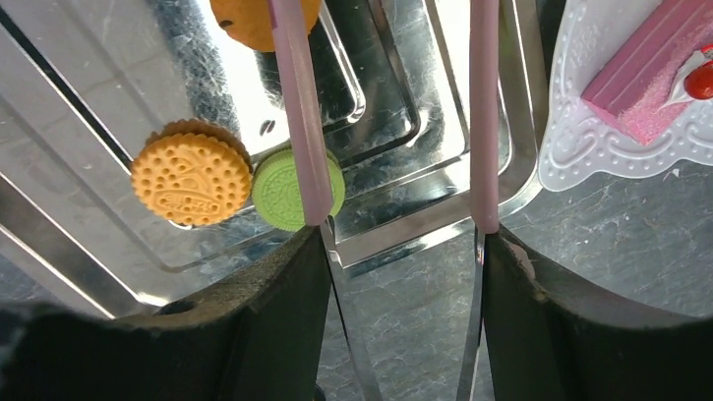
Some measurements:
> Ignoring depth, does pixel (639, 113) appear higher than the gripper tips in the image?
Yes.
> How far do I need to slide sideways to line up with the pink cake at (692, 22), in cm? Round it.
Right: 13 cm.
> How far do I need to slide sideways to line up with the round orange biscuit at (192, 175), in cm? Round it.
Left: 9 cm.
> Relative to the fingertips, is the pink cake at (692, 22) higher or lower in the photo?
Higher.
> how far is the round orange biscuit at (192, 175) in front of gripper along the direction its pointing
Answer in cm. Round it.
3 cm.
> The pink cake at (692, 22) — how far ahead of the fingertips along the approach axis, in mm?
85 mm.
